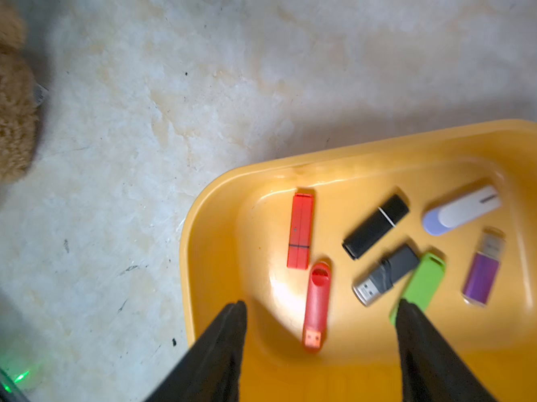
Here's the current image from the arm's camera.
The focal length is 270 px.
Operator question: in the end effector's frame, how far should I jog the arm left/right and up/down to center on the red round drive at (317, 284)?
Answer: The gripper should go 0.1 cm right and 7.9 cm down.
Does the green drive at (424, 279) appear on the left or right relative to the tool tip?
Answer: Right!
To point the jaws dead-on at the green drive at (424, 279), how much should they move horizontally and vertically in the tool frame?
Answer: The sideways and vertical offset from the gripper's axis to the green drive at (424, 279) is 7.9 cm right and 7.0 cm down.
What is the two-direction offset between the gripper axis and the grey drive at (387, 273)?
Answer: To center the grey drive at (387, 273) on the tool axis, the gripper moves 5.3 cm right and 6.9 cm down.
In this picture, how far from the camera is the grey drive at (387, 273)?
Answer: 20.3 cm from the camera.
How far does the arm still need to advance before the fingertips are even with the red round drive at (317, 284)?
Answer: I'd say 8.6 cm.
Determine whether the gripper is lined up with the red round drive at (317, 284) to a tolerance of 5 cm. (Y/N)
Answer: N
